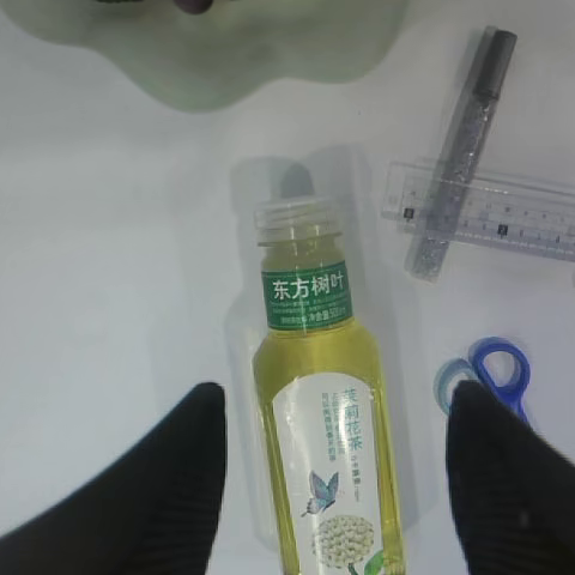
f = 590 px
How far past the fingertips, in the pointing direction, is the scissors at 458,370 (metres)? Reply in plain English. The approach-axis offset between the TCP and the scissors at 458,370 is 0.18 metres.
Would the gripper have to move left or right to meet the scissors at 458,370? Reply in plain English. The lateral correction needed for the scissors at 458,370 is to the right.
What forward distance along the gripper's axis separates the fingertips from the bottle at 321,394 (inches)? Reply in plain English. The axial distance from the jaws to the bottle at 321,394 is 5 inches.
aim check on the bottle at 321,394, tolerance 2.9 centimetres No.
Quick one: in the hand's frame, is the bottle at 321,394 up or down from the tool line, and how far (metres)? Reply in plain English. In the end effector's frame, the vertical correction needed to align with the bottle at 321,394 is 0.07 metres down.
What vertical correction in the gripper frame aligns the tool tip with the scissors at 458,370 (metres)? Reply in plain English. For the arm to point straight at the scissors at 458,370, its up/down shift in the end effector's frame is 0.10 metres down.
